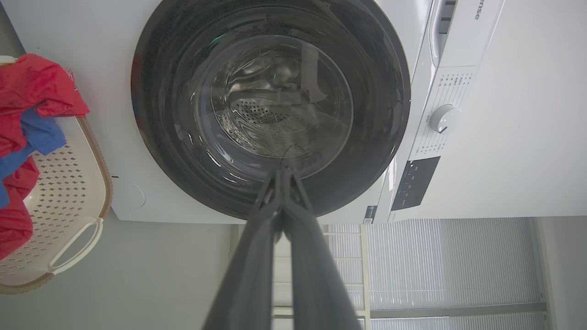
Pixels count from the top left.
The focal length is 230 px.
The spot at pixel column 314, row 27 and the control knob near column 443, row 118: which of them is farther from the lens?
A. the spot at pixel column 314, row 27 B. the control knob near column 443, row 118
Answer: B. the control knob near column 443, row 118
Find the depth of the spot at pixel column 413, row 175.
A. 93.8 centimeters B. 52.2 centimeters
Answer: B. 52.2 centimeters
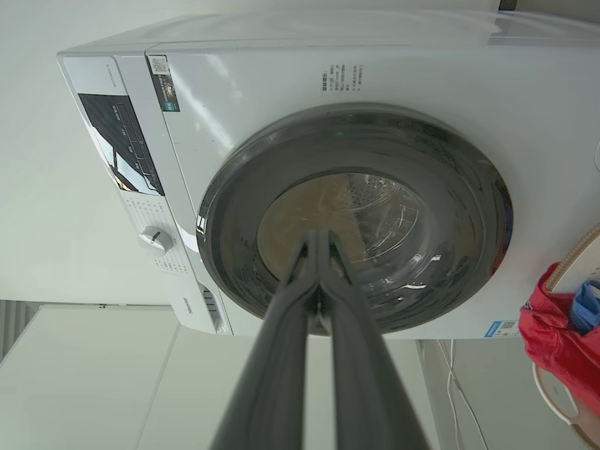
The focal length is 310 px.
The spot at pixel column 177, row 122 and the spot at pixel column 20, row 94: which of them is farther from the lens?
A. the spot at pixel column 177, row 122 B. the spot at pixel column 20, row 94
Answer: B. the spot at pixel column 20, row 94
Find the depth of the washing machine door near column 479, row 213.
A. 71.1 centimeters B. 121.3 centimeters C. 41.6 centimeters D. 24.4 centimeters
Answer: C. 41.6 centimeters
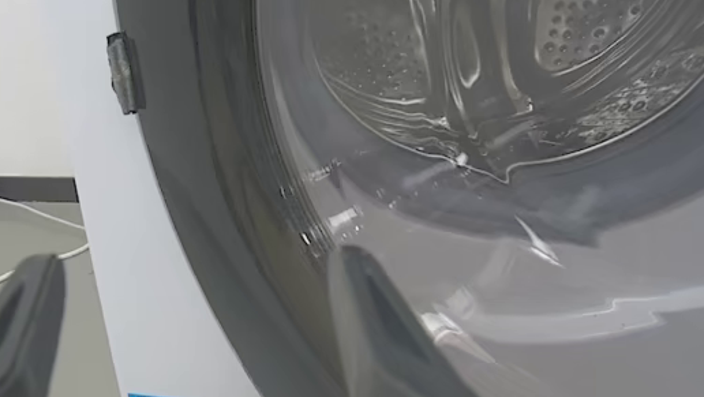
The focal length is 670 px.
Find the depth of the perforated steel drum near column 520, row 25.
A. 45.0 centimeters B. 24.2 centimeters C. 83.6 centimeters
Answer: A. 45.0 centimeters
